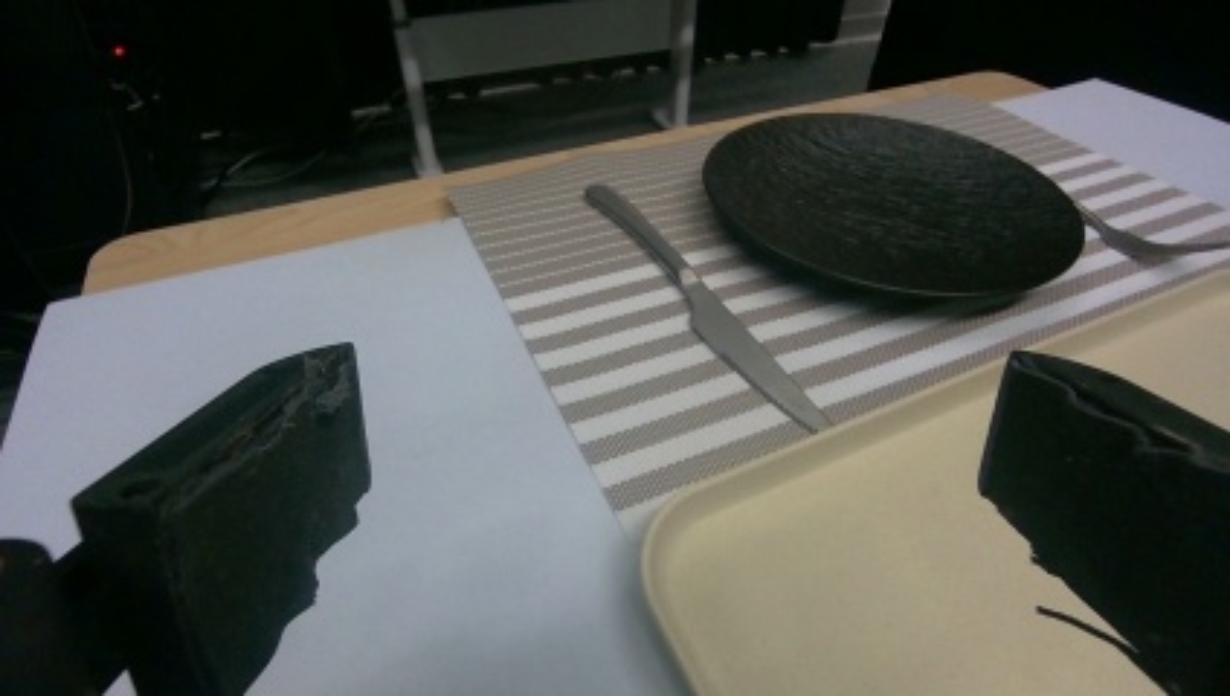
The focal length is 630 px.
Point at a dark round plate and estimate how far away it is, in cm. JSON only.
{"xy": [874, 198], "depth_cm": 38.3}
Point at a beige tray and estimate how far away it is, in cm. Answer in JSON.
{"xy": [842, 578], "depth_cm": 20.7}
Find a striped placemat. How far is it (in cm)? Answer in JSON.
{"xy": [668, 419], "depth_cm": 26.2}
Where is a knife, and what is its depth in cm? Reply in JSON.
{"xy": [720, 326], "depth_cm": 30.3}
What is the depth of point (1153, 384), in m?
0.28
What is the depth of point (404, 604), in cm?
20.2
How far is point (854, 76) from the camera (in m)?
2.32
